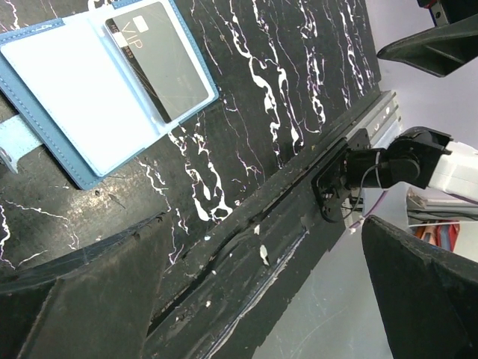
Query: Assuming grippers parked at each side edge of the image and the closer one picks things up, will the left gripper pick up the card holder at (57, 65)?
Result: Yes
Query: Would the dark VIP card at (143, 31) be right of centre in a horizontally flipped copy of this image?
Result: Yes
